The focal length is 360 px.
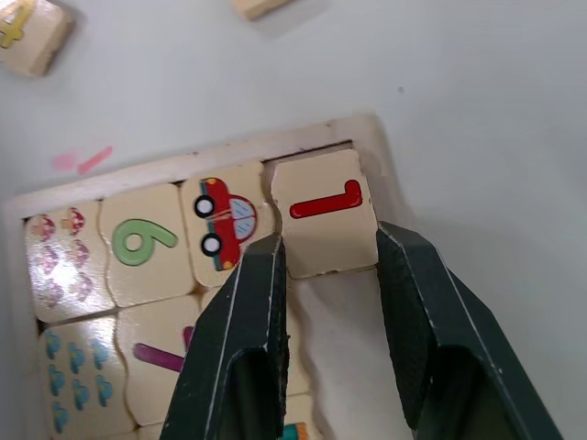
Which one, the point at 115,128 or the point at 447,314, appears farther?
the point at 115,128

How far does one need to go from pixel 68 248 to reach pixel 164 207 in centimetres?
3.6

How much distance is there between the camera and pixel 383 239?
3.67 inches

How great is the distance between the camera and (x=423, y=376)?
2.52 inches

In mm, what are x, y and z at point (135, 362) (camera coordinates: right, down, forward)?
(-52, 46, 116)

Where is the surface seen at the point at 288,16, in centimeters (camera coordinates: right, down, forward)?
(-0.2, -7.2, 12.8)

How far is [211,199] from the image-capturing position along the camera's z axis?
11.7cm

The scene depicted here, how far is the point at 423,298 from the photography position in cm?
6.6

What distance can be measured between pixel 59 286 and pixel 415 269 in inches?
4.52

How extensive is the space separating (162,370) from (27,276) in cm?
5.9

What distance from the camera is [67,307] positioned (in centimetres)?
12.0

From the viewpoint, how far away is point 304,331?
11.5cm

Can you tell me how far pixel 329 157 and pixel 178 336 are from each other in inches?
2.90

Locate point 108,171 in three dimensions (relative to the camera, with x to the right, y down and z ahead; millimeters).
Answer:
(-66, -17, 127)

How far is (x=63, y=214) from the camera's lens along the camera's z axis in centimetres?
12.4

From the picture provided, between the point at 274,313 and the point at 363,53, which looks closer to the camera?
the point at 274,313

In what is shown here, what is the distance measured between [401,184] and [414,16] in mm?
61

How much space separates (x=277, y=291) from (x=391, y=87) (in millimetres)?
86

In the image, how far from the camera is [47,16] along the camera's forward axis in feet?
0.420

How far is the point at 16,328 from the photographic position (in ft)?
0.408
